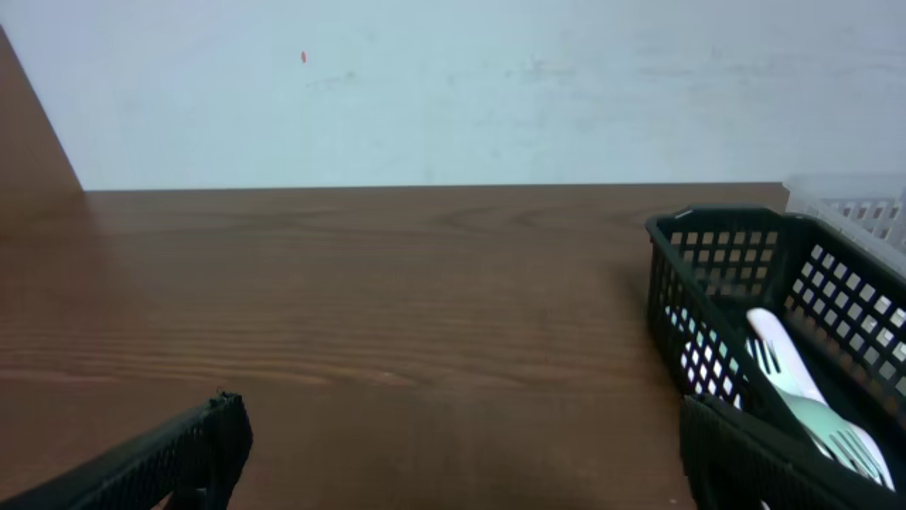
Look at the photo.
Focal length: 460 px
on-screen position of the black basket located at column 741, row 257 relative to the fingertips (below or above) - above
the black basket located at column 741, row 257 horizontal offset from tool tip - right: 22 cm
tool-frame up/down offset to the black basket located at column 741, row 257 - down: 9 cm
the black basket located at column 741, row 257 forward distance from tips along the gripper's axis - 25 cm
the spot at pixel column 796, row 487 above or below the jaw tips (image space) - below
